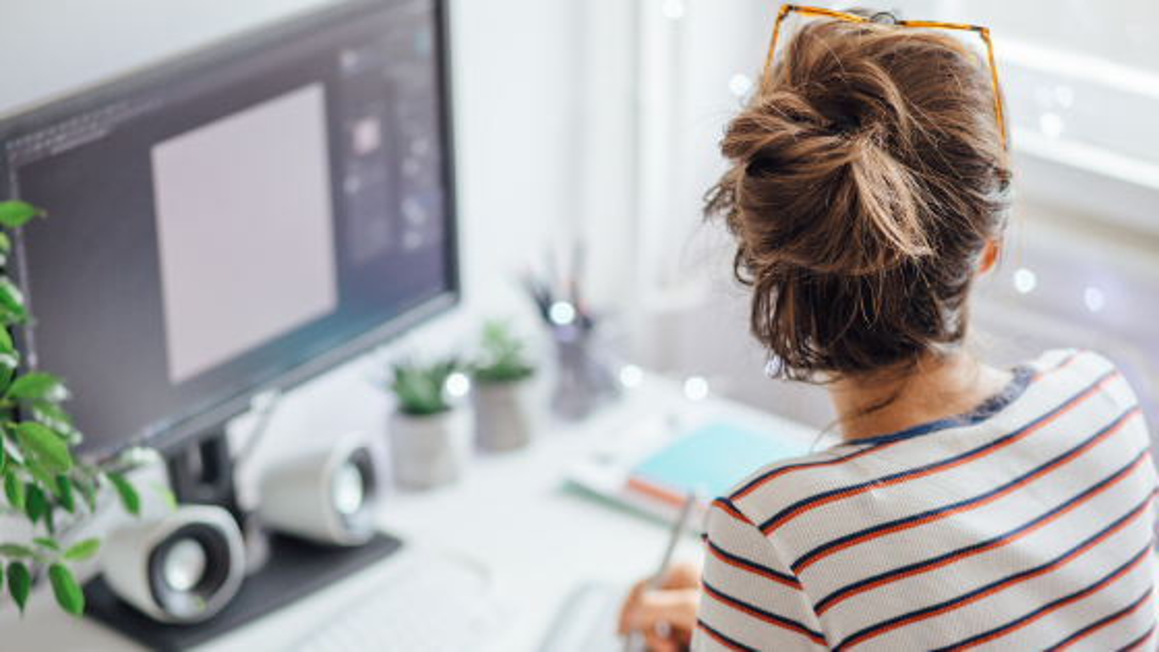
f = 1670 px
The span of the small white planter seen at [431, 448] from edge to edge is 0.08 m.
Measured from the camera, the small white planter seen at [431, 448] is 1.63 m away.
The estimated length of the pencil holder is 0.10 m.
From the look of it, the teal notebook is 1.67 m from the camera.
